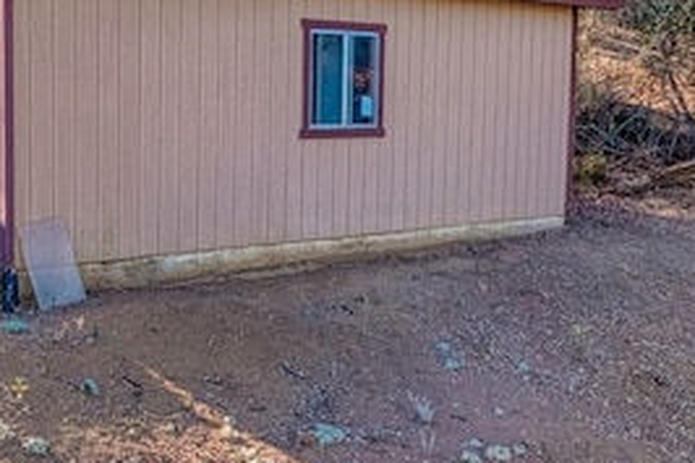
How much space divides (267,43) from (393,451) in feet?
11.9

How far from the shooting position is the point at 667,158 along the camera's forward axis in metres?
13.8

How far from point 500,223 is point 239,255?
3.25 m

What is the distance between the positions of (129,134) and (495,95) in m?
4.11

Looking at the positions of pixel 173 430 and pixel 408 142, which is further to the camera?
pixel 408 142

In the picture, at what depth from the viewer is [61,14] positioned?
6.58 metres

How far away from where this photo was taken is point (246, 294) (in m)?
7.33

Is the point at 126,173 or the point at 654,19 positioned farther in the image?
the point at 654,19

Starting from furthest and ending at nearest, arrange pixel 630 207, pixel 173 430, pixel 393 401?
pixel 630 207
pixel 393 401
pixel 173 430

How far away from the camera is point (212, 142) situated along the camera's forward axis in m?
7.61

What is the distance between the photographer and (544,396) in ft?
22.2

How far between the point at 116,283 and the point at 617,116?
29.6 ft

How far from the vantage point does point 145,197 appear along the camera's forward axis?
721 cm

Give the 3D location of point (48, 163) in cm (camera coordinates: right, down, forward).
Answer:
(-200, -46, 663)

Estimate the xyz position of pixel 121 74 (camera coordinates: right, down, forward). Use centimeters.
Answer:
(-157, -110, 697)

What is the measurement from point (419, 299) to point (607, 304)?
67.6 inches

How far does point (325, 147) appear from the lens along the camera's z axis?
27.7ft

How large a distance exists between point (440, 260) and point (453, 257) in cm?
19

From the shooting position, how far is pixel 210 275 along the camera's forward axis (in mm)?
7722

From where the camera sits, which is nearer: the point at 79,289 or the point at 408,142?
the point at 79,289

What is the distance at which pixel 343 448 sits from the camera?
545cm

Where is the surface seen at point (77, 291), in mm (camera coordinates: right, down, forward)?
(-1813, 406, 6674)

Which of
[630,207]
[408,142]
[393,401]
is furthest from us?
[630,207]
